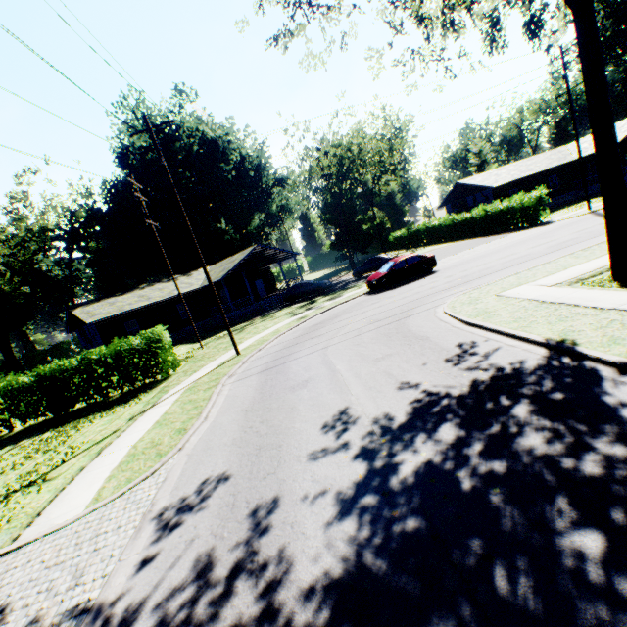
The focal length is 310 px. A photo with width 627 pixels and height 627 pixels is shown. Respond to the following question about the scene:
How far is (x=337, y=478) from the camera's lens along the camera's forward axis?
519 cm

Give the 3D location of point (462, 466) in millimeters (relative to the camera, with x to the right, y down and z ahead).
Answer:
(2182, 2239, 4578)

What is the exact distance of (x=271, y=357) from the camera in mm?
14031

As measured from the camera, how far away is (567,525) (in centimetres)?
336

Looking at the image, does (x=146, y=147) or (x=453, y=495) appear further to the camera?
(x=146, y=147)

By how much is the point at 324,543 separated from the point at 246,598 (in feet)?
3.57

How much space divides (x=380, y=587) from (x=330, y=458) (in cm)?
242

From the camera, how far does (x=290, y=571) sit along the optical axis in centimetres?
388

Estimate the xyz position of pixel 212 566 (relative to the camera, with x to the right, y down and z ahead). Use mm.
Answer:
(-1397, 3490, 4320)

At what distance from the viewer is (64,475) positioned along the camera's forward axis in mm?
9039

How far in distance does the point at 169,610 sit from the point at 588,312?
10.2m

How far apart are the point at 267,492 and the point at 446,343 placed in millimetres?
6353

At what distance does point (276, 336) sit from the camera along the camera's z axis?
17.6 metres

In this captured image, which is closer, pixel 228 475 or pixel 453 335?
pixel 228 475

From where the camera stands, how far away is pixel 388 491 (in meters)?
4.59

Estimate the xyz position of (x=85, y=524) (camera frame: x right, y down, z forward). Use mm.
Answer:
(-4527, 4196, 6230)

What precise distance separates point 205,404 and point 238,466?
15.3 feet

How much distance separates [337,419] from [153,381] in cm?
1409

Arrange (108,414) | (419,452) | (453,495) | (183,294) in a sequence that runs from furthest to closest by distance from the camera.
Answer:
(183,294)
(108,414)
(419,452)
(453,495)

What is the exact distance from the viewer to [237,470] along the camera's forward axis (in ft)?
20.9

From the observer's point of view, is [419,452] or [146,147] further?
[146,147]

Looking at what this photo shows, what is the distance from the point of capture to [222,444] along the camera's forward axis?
301 inches

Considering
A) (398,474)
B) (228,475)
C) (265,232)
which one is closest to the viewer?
(398,474)
